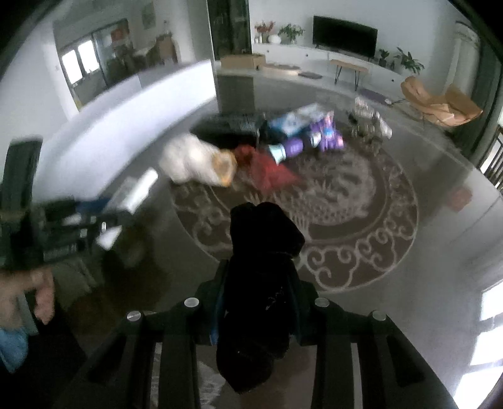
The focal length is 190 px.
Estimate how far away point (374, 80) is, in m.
1.665
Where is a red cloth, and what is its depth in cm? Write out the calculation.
Location: (269, 176)
Opposite edges: (253, 182), (272, 158)
Apparent size = sqrt((272 - 253)^2 + (182 - 158)^2) = 31 px
Actual size: about 3.4 cm
Distance = focal length * actual size / apparent size = 190 * 3.4 / 31 = 20.8 cm
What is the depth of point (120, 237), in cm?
18.7
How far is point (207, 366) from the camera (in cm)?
11.6
